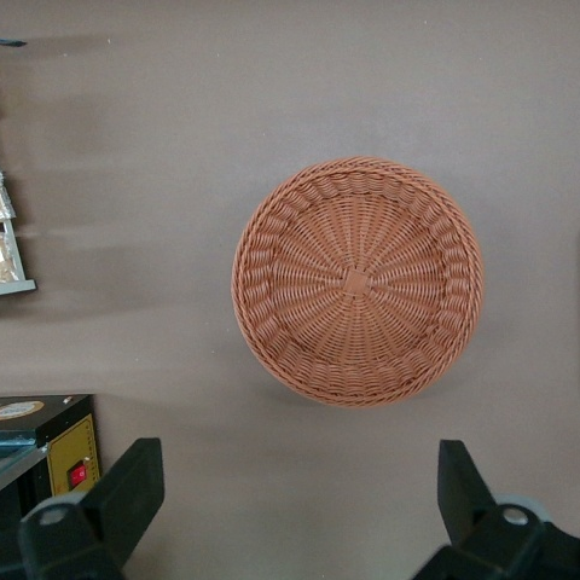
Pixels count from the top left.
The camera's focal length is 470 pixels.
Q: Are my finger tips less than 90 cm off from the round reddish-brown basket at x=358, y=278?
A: Yes.
